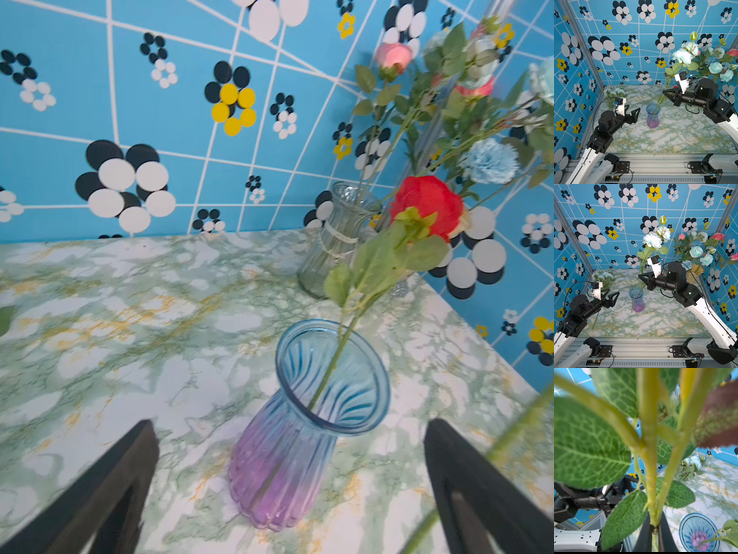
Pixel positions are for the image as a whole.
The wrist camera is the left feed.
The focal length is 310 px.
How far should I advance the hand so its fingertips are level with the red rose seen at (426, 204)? about 259 mm
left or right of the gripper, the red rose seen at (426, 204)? right
